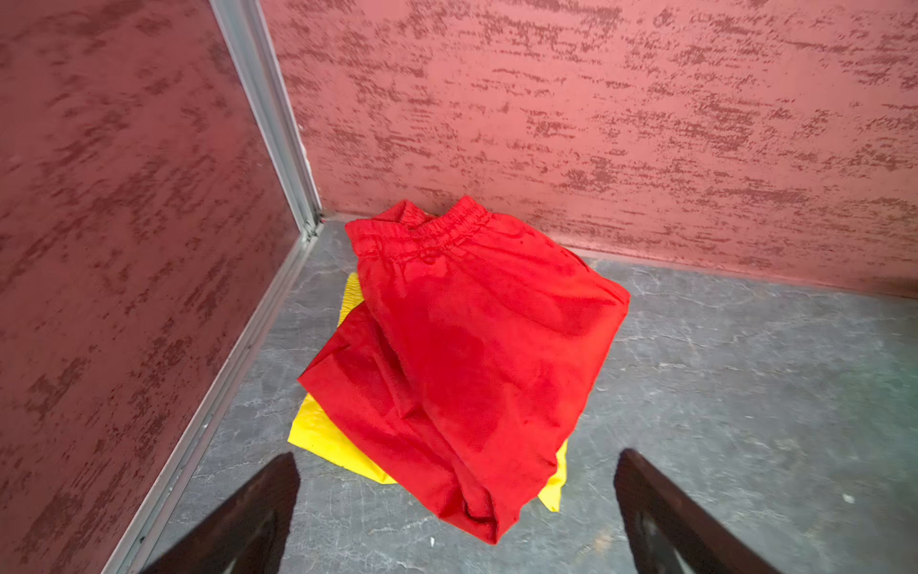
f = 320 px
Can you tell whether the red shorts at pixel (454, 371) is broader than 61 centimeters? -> No.
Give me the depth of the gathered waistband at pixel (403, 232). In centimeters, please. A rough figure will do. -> Approximately 37 centimeters.
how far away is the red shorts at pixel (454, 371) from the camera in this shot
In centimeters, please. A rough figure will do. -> Approximately 30 centimeters.
